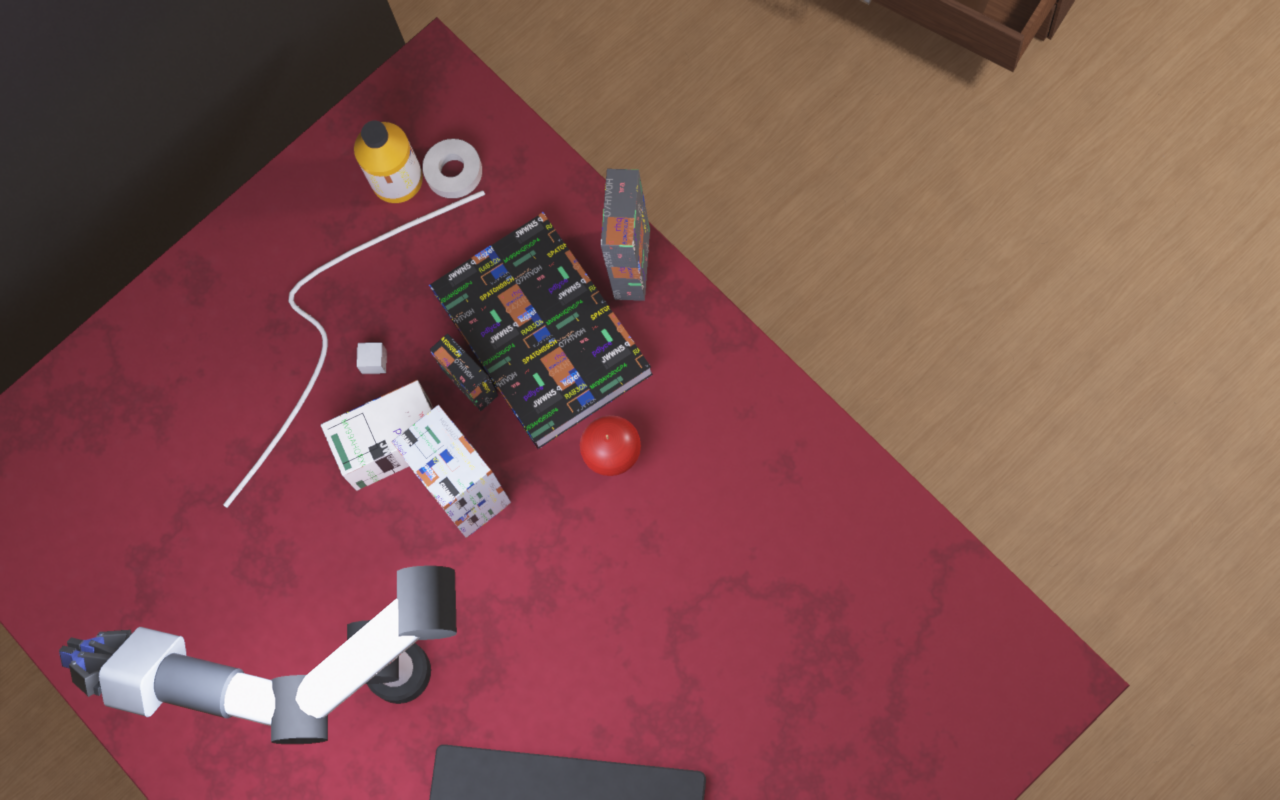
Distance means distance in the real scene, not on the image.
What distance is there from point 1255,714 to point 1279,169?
2.926 ft

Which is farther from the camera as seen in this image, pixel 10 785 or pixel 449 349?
pixel 10 785

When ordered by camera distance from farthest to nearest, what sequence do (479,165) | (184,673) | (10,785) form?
(10,785) → (479,165) → (184,673)

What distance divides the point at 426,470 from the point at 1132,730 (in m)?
1.318

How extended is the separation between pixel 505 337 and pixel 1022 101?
1286 mm

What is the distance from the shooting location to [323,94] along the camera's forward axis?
2.650m

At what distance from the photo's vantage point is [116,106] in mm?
2310

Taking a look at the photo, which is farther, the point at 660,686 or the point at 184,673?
the point at 660,686

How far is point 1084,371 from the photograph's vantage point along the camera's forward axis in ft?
9.779

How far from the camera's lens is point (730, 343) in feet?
7.267

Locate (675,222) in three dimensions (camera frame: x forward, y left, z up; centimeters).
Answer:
(310.6, -5.9, 29.5)

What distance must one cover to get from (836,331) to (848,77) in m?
0.453

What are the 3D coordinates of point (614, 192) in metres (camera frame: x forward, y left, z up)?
(2.086, 0.028, 0.232)

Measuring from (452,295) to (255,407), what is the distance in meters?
0.272

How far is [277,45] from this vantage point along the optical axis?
8.113 feet

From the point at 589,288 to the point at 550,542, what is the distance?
1.001 feet

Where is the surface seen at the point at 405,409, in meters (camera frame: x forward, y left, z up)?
(2.143, 0.269, -0.011)

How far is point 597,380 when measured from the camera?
2.183 meters

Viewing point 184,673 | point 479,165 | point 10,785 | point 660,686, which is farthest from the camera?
point 10,785

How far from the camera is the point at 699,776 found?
206.2 centimetres

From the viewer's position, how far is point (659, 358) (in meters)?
2.216

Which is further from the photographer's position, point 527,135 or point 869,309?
point 869,309

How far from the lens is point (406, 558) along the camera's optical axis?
2.170 metres
